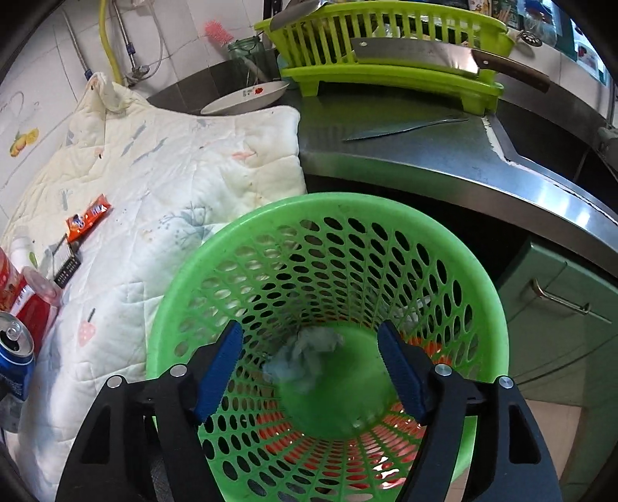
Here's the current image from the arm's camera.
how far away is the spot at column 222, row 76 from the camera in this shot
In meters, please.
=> Approximately 0.471 m.
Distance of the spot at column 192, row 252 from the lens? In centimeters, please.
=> Approximately 20.7 cm.
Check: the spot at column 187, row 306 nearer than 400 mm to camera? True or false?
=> True.
